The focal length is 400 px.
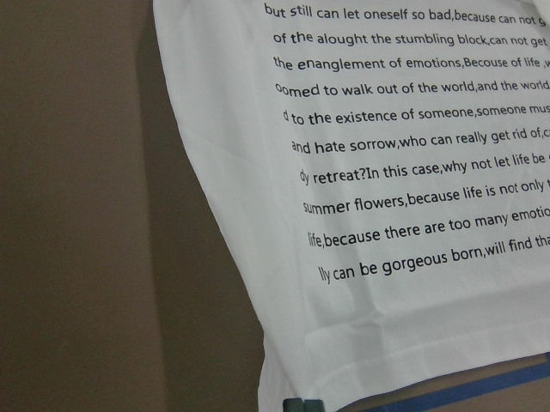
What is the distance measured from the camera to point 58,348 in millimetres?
228

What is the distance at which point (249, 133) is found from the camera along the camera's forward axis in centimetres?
24.4

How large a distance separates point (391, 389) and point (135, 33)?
0.298m

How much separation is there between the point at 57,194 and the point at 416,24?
298mm

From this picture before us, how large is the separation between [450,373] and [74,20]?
0.353 m

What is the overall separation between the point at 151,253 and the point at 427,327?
19.0 cm

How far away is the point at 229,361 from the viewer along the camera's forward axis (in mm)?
245

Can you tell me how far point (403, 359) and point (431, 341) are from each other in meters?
0.025

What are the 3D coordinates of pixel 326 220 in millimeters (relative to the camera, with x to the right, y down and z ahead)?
(35, 8, 274)

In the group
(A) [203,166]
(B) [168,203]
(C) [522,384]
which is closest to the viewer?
(A) [203,166]

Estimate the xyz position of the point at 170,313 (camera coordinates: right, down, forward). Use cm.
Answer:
(-6.4, 6.5, 24.5)

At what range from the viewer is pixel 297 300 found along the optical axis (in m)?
0.195

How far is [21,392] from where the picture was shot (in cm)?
21.9

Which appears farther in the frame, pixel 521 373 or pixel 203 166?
pixel 521 373

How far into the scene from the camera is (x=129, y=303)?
0.241 metres

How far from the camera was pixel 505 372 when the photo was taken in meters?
0.280

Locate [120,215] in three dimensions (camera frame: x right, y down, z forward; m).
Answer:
(-0.097, 0.004, 0.252)

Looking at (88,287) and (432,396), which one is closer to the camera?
(88,287)

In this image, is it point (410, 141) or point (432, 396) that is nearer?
point (432, 396)

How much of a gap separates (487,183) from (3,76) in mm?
347

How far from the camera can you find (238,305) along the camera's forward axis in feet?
0.833

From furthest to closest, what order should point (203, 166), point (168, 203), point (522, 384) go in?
point (522, 384) → point (168, 203) → point (203, 166)

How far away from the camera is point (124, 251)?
9.74 inches
